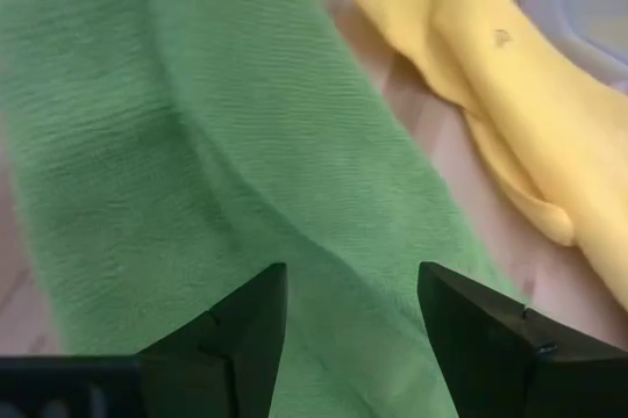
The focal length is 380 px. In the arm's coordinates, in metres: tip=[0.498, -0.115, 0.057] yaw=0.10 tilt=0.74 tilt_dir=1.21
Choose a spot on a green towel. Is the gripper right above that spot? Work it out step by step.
Green towel: pixel (216, 157)
Going straight down, the gripper lands at: (308, 285)
Error right in the picture ≈ -0.039 m
Error up in the picture ≈ 0.043 m
Picture right, in the arm's axes = (cos(yaw), sin(yaw)) = (cos(0.10), sin(0.10)) = (0.995, 0.100)
Picture up, in the arm's axes = (-sin(yaw), cos(yaw)) = (-0.100, 0.995)
Move = error right × picture right + error up × picture up = -0.039 × (0.995, 0.100) + 0.043 × (-0.100, 0.995) = (-0.043, 0.039) m
Target = tip + move = (0.498, -0.115) + (-0.043, 0.039) = (0.455, -0.076) m
Distance to move = √((-0.043)² + 0.039²) = 0.058 m
Lined up (within 0.02 m)? 0.058 ≥ 0.02, so no
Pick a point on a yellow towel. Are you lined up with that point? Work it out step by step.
Yellow towel: pixel (584, 151)
Going straight down, the gripper lands at: (308, 285)
Error right in the picture ≈ 0.178 m
Error up in the picture ≈ 0.088 m
Picture right, in the arm's axes = (cos(yaw), sin(yaw)) = (cos(0.10), sin(0.10)) = (0.995, 0.100)
Picture up, in the arm's axes = (-sin(yaw), cos(yaw)) = (-0.100, 0.995)
Move = error right × picture right + error up × picture up = 0.178 × (0.995, 0.100) + 0.088 × (-0.100, 0.995) = (0.168, 0.105) m
Target = tip + move = (0.498, -0.115) + (0.168, 0.105) = (0.666, -0.010) m
Distance to move = √(0.168² + 0.105²) = 0.198 m
Lined up (within 0.02 m)? 0.198 ≥ 0.02, so no
